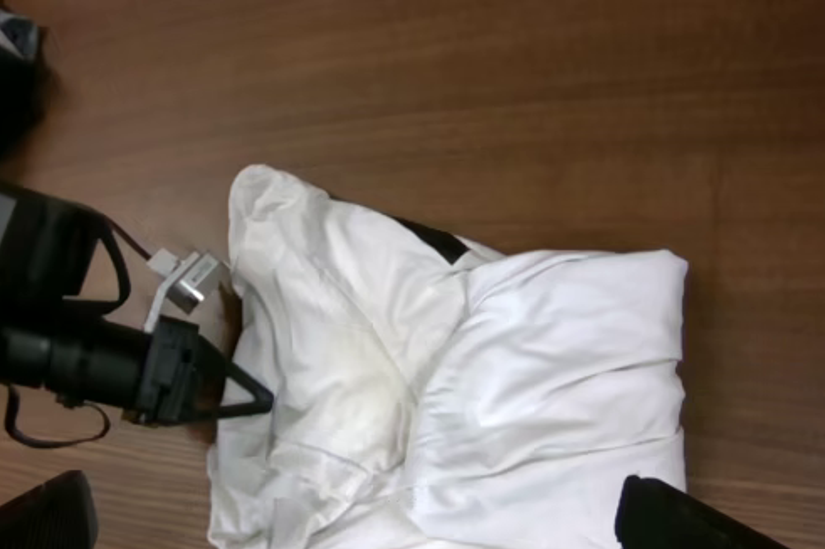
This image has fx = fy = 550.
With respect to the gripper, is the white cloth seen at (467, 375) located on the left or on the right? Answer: Right, as far as I can tell.
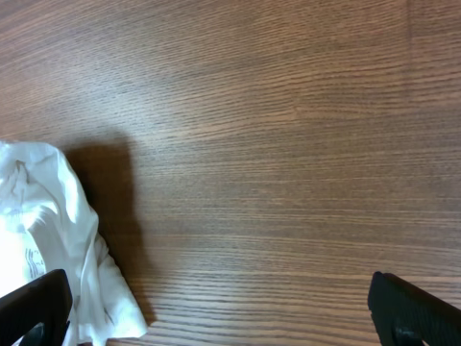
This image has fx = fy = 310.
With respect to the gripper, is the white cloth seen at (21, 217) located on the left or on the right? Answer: Left, as far as I can tell.
